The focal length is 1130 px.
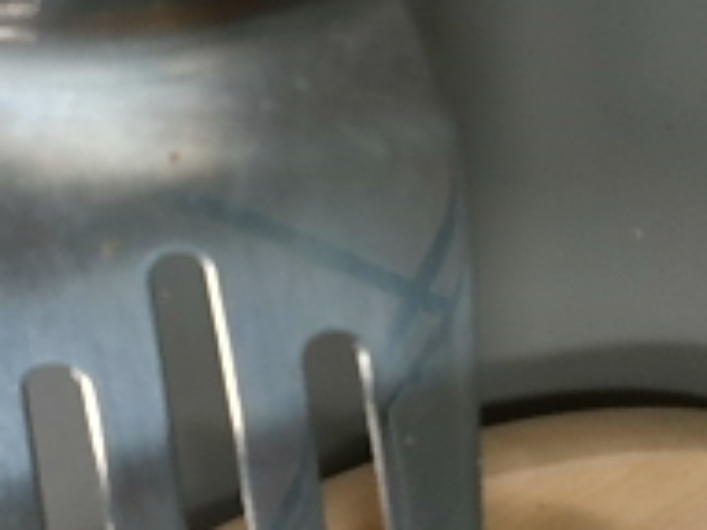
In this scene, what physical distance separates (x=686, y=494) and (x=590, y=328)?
0.023 metres

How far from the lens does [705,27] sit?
0.127m

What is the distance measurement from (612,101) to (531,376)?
0.128 ft

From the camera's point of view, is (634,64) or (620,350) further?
(620,350)

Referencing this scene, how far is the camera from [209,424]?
0.463ft

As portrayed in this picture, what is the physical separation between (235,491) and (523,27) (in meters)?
0.069

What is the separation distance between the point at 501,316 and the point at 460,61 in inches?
1.41

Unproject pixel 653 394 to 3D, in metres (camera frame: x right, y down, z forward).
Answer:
(0.040, 0.017, 0.156)

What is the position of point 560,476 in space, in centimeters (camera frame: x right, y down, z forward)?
(2.4, 2.5, 13.5)

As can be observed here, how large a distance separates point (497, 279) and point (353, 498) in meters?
0.032

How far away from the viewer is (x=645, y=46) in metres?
0.127

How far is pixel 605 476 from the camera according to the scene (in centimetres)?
13.6

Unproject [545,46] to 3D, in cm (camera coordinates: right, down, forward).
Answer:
(2.1, -2.4, 12.5)

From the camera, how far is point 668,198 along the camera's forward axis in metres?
0.139

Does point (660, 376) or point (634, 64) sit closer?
point (634, 64)

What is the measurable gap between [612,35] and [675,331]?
0.146 ft

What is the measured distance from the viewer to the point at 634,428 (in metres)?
0.139

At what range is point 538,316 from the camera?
145 millimetres

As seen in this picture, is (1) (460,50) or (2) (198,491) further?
(2) (198,491)

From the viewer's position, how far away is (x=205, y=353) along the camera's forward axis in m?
0.134

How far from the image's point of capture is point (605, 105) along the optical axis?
130 mm
